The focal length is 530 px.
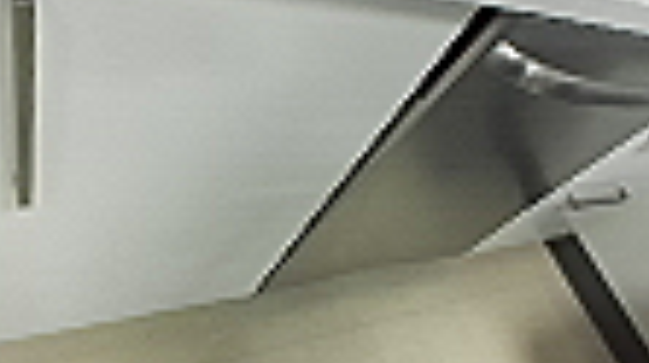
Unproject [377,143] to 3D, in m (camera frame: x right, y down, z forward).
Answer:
(0.072, -0.051, 0.734)

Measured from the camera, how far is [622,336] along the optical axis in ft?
4.978

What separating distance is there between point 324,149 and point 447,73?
179 millimetres

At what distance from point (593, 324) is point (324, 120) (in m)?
1.383

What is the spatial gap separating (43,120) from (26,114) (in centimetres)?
6.1

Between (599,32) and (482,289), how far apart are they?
40.36 inches

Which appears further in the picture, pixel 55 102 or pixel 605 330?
pixel 605 330

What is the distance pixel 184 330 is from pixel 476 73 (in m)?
0.770

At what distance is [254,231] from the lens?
843mm

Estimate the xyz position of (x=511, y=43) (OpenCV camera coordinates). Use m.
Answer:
(0.202, -0.148, 0.586)

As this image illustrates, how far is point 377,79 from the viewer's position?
0.598 metres

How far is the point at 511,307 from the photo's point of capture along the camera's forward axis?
1.524 meters

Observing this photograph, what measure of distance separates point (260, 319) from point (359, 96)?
2.293 feet

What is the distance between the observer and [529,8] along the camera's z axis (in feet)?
1.725

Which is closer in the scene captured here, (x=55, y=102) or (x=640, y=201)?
(x=55, y=102)

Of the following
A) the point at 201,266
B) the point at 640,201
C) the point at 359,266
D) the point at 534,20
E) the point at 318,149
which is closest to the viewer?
the point at 534,20

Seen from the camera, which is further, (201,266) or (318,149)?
(201,266)

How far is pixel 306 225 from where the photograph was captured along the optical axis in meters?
0.890

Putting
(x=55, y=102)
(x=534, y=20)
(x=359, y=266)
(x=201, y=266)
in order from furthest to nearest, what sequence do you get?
(x=359, y=266) > (x=201, y=266) > (x=534, y=20) > (x=55, y=102)

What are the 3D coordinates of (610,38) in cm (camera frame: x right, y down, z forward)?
(33.8, -16.9, 64.1)

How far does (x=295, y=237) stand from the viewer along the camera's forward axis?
0.911 metres

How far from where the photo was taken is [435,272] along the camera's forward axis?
4.830 feet

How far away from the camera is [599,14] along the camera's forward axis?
0.571 m
